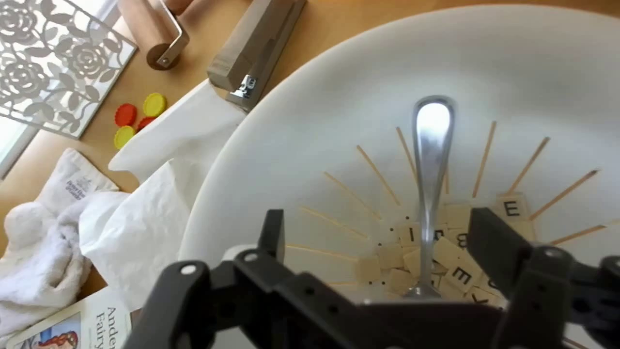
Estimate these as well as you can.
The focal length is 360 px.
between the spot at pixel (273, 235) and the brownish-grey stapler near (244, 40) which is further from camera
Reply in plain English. Checking the spot at pixel (273, 235) against the brownish-grey stapler near (244, 40), the farther from the camera turns out to be the brownish-grey stapler near (244, 40).
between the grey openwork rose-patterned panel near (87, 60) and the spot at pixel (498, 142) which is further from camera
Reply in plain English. Checking the grey openwork rose-patterned panel near (87, 60) against the spot at pixel (498, 142), the farther from the camera turns out to be the grey openwork rose-patterned panel near (87, 60).
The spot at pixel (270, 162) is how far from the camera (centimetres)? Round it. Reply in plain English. In camera coordinates, the spot at pixel (270, 162) has a depth of 20 cm.
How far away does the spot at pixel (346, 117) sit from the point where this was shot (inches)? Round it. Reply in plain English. Looking through the camera, the spot at pixel (346, 117) is about 8 in away.
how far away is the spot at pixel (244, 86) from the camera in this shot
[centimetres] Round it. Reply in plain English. In this image, the depth of the spot at pixel (244, 86) is roughly 39 cm.
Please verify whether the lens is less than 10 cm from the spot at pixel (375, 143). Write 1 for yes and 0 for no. 0
